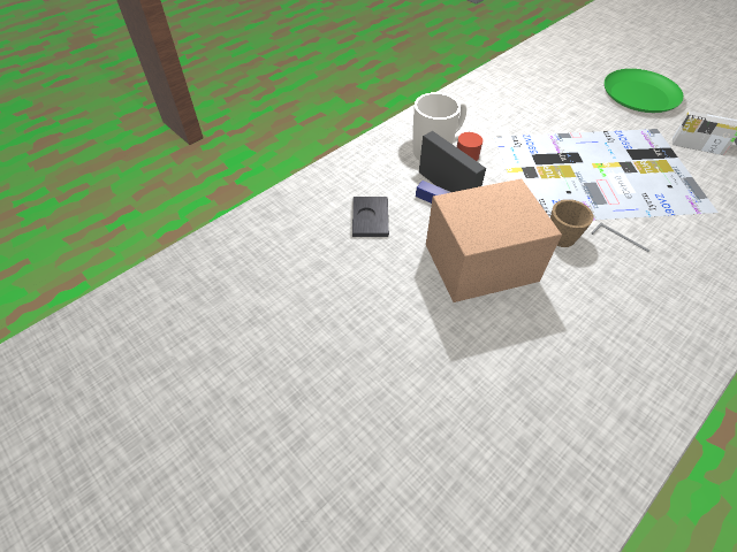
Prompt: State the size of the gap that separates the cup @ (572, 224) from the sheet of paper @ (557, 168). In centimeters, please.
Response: 1.0 cm

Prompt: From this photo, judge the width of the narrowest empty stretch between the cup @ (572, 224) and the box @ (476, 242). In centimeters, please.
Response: 4.3 cm

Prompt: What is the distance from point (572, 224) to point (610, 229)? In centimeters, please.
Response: 6.1 cm

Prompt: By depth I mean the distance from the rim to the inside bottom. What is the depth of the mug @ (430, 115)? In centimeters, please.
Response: 8.1 cm

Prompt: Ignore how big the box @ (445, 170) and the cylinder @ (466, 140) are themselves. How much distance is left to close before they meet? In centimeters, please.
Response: 5.3 cm

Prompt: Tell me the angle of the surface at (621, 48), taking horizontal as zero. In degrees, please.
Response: 0°

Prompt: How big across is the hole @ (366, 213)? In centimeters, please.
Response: 2.6 cm

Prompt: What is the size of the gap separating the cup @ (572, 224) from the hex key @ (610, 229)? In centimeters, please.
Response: 2.5 cm

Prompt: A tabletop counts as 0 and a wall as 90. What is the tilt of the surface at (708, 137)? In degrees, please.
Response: 90°

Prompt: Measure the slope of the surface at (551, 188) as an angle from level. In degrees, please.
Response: 0°

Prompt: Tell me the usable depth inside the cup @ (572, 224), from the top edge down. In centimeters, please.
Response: 4.0 cm

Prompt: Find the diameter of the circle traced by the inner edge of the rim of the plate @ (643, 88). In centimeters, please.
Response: 13.9 cm

